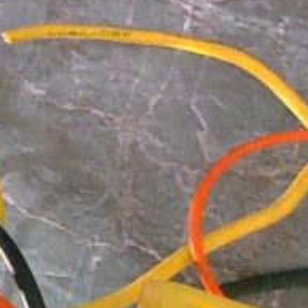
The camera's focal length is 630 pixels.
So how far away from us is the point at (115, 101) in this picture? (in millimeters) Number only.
137
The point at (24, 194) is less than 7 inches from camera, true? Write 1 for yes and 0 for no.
1
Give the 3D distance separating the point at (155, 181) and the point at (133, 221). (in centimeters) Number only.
1
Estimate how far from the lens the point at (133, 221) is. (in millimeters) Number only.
139
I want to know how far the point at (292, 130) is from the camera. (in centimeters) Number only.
13
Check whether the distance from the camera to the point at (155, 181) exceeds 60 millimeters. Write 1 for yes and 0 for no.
1
